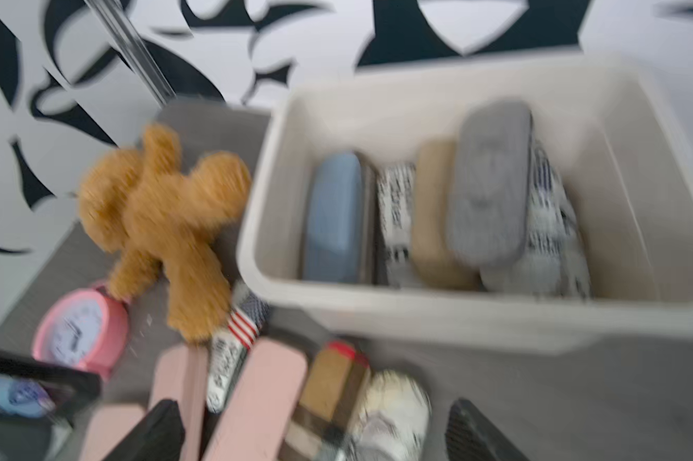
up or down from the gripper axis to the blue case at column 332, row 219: down
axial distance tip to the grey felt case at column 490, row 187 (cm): 20.7
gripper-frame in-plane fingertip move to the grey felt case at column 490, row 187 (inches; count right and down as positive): 5.4, 0.9
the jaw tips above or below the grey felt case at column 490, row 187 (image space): below
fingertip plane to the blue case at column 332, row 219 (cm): 25.3
